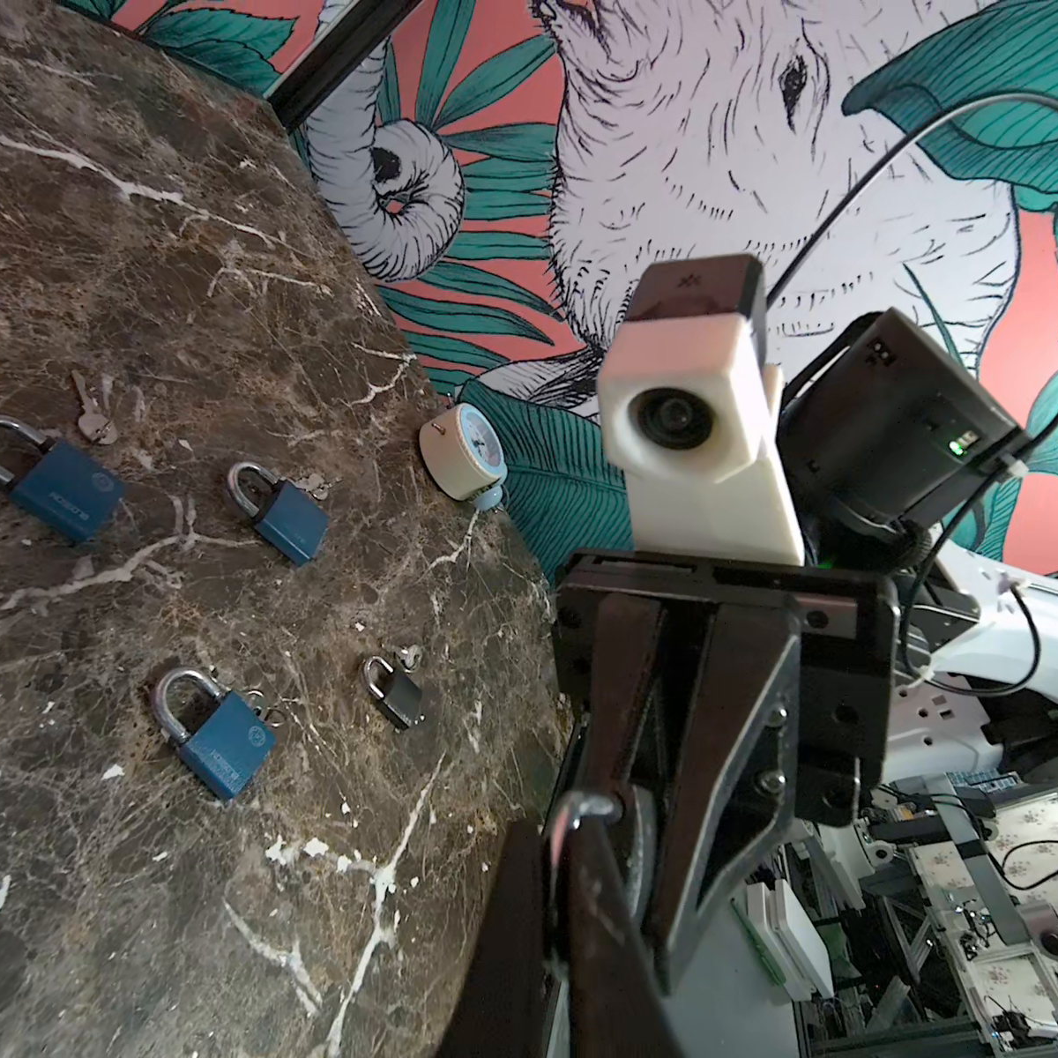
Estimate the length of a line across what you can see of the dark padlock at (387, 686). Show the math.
Real span ≈ 5.5 cm
Opposite edges: (364, 663), (421, 720)
Span in pixels = sqrt((421 - 364)^2 + (720 - 663)^2) = 81 px
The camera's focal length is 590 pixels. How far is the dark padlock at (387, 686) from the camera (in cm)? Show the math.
Distance from the camera = focal length * real span / span in pixels = 590 * 5.5 / 81 = 40.1 cm
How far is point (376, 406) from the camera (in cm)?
57.4
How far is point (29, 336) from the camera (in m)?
0.313
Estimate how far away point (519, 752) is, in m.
0.531
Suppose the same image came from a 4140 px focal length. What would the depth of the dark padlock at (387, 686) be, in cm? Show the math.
Distance from the camera = focal length * real span / span in pixels = 4140 * 5.5 / 81 = 281.1 cm
